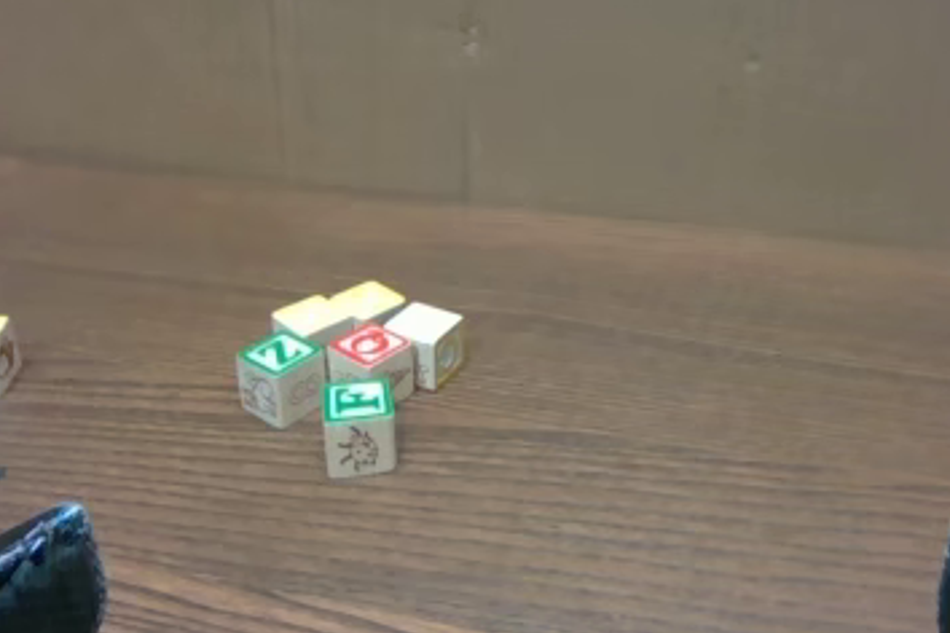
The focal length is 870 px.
Quick check: width of the whitish block at (283,363)?
=> 4.2 cm.
depth of the whitish block at (283,363)
=> 40.5 cm.
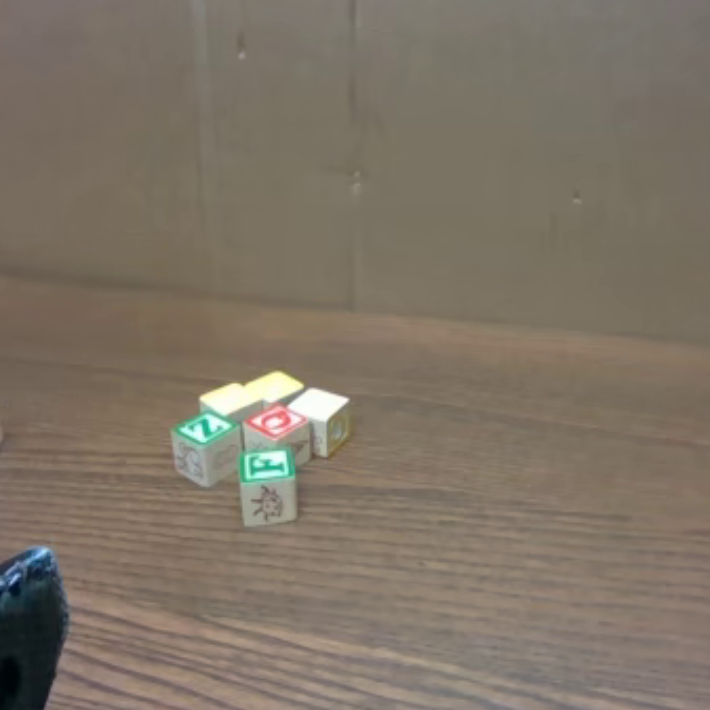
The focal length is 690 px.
depth of the whitish block at (207,437)
=> 40.4 cm.
